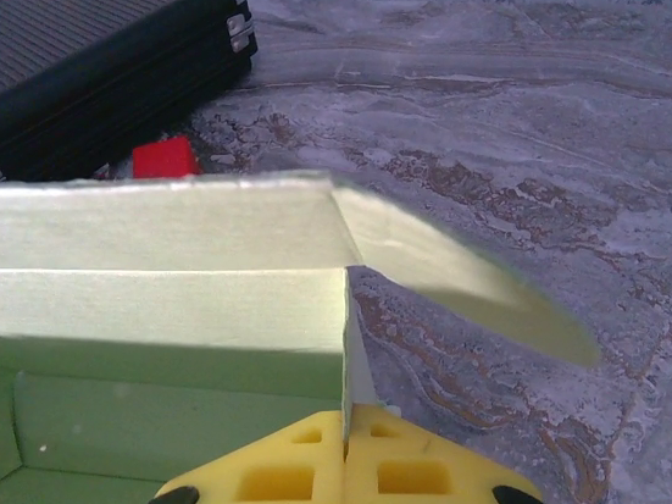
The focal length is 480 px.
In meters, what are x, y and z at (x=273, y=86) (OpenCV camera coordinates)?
(-0.044, -0.116, 0.334)

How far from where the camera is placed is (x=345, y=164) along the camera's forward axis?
278mm

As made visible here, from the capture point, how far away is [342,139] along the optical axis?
292mm

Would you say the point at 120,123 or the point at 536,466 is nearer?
the point at 536,466

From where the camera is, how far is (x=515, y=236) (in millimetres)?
236

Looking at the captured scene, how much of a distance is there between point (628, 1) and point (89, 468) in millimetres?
471

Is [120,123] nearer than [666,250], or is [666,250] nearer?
[666,250]

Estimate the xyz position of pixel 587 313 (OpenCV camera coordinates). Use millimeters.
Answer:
(110, 27, 207)

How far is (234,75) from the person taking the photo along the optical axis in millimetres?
326

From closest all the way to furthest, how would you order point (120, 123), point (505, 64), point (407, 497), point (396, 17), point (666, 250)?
point (407, 497) → point (666, 250) → point (120, 123) → point (505, 64) → point (396, 17)

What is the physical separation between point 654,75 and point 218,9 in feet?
0.92

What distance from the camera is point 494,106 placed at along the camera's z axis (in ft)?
0.98

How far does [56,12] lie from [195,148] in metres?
0.11

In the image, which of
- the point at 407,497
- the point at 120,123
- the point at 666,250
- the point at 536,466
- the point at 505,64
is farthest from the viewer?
the point at 505,64

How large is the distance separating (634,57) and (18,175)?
0.38 meters

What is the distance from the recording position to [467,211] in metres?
0.25

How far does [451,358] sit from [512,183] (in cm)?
11.1

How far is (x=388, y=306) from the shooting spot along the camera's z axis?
0.22m

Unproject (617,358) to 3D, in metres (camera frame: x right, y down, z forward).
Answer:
(0.116, 0.044, 0.193)

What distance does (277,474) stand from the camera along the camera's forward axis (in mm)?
72

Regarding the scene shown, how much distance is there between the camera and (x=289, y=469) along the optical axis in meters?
0.07

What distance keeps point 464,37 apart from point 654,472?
30.2 centimetres
